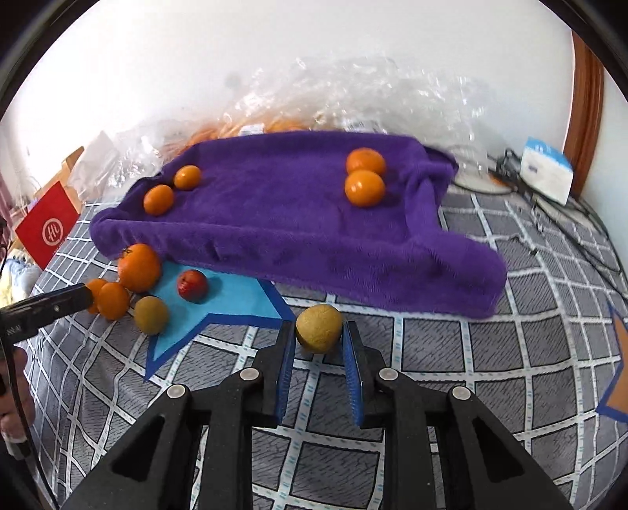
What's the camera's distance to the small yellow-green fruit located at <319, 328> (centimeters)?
Maybe 11.1 cm.

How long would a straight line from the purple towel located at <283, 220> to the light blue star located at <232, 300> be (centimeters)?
Just about 8.2 cm.

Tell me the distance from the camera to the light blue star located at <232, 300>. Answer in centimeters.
Depth: 15.6 cm.

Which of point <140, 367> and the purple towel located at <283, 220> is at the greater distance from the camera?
The more distant is the purple towel located at <283, 220>.

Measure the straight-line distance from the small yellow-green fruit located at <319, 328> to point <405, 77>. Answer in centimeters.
About 36.0 cm.

